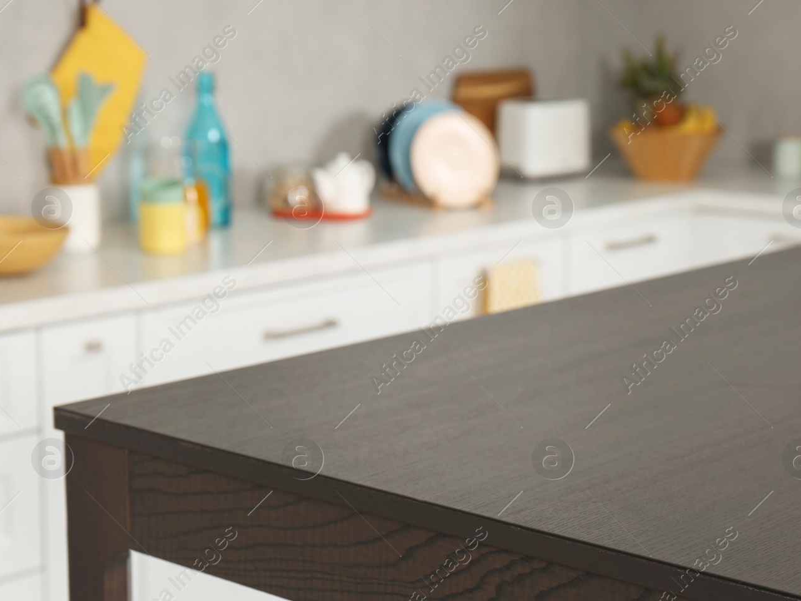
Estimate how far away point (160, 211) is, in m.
2.14
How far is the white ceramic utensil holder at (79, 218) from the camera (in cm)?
216.4
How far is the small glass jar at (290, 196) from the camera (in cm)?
261.5
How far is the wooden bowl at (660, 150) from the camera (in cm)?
323.0
